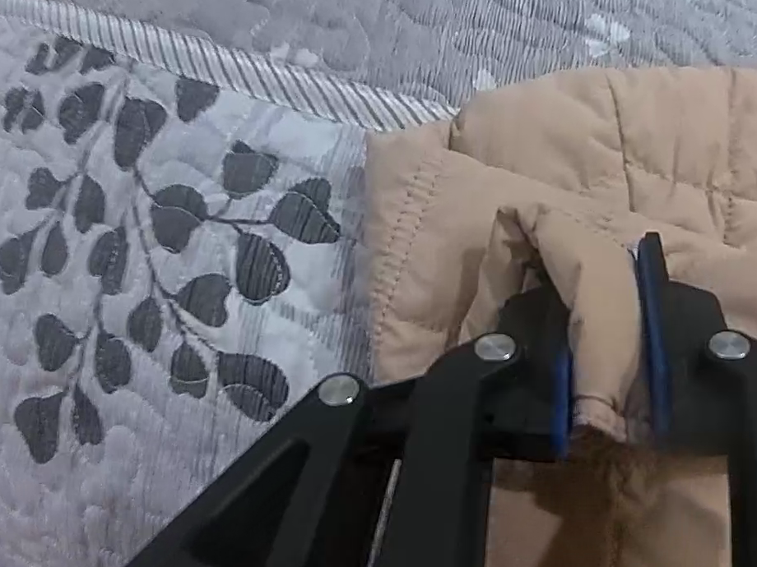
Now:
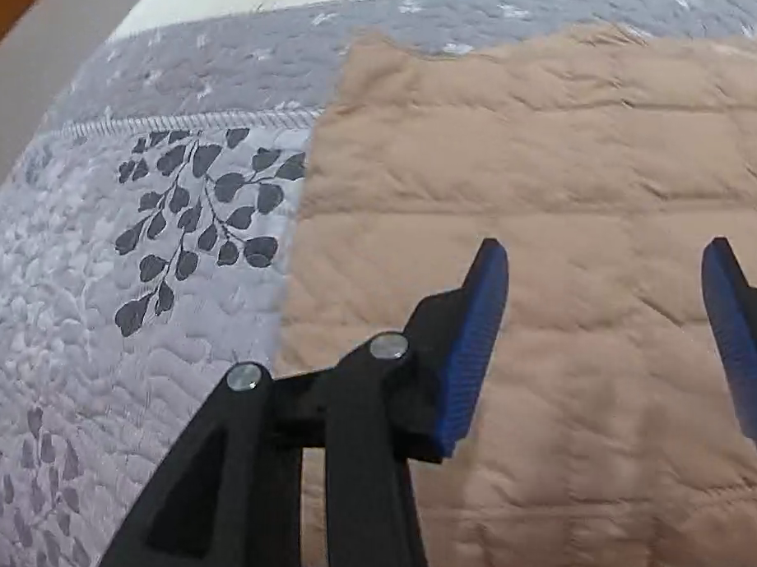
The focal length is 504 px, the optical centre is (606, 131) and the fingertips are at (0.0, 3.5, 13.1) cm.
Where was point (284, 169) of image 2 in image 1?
[287, 210]
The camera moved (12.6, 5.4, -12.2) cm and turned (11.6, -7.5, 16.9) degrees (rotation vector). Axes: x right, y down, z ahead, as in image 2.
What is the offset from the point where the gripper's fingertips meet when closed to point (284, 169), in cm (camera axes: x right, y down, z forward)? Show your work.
In image 1: (287, 210)
Lens distortion: noticeable, but triangulation still works here
Without the rotation = (287, 210) rotated by (-11.6, 7.5, -16.9) degrees = (404, 391)
Disparity in y = 391 - 169 = 222 px
Pixels from centre = 391 - 131 = 260 px
Depth = (focal length × move down - pixels from centre × move ahead) / disparity = (504 × 5.4 - 260 × (-12.2)) / 222 = (2721.6 - (-3172)) / 222 = 5893.6 / 222 = 26.5 cm
Right of the camera ≈ -20.0 cm
Down from the camera ≈ 2.4 cm
From the fingertips = (right, down, depth) - fingertips = (-20.0, 2.4, 26.5) - (0.0, 3.5, 13.1) = (-20.0, -1.1, 13.4) cm
If I closed now, would that point be between the fingertips? no
